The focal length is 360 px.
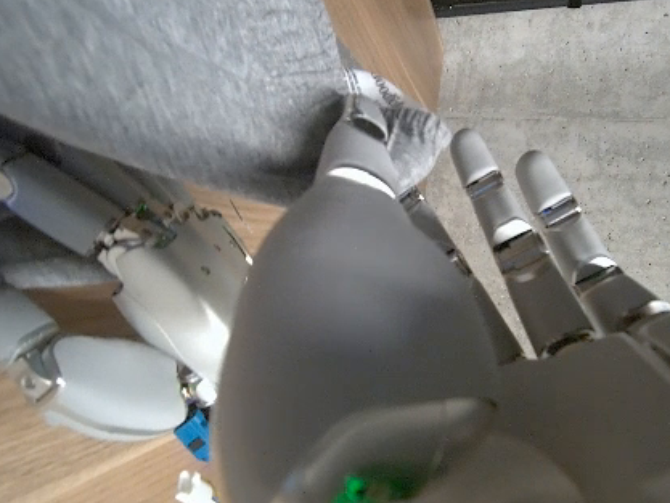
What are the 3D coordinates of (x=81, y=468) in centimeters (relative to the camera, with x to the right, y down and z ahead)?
(-14.7, 12.0, 23.7)

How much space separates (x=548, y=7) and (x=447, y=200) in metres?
0.389

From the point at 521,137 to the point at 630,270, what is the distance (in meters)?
0.354

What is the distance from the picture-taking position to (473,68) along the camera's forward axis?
78.0cm

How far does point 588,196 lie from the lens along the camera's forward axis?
0.686 meters

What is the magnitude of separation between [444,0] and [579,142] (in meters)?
0.383

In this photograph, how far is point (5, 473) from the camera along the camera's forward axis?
0.208m

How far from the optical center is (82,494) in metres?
0.239

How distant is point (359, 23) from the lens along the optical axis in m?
0.469

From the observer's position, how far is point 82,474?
0.238 m

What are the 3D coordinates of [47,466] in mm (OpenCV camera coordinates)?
(-154, 110, 223)

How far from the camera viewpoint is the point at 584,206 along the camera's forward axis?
690 mm

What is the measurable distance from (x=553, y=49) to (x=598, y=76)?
0.107 meters

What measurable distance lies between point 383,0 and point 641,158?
1.936 ft

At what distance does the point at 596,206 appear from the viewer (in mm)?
680

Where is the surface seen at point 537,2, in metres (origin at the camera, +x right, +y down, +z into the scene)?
(0.390, -0.440, 0.655)

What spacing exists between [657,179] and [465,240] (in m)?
0.409

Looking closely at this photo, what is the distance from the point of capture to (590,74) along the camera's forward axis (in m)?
0.679
